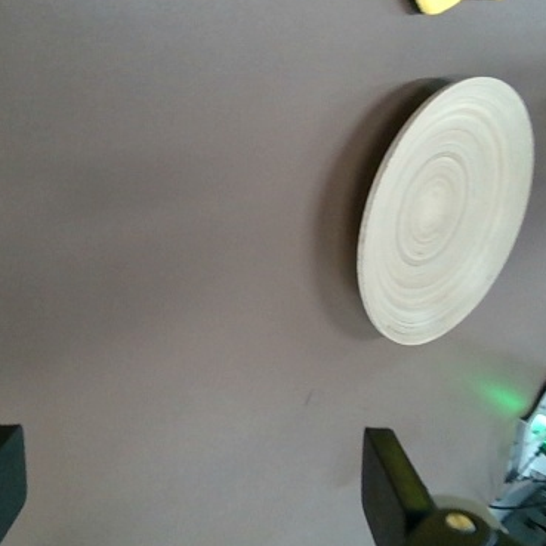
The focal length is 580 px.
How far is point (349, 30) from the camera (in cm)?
50.5
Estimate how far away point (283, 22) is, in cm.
46.1
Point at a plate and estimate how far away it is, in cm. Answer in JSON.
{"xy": [447, 204], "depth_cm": 66.0}
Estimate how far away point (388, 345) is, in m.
0.707
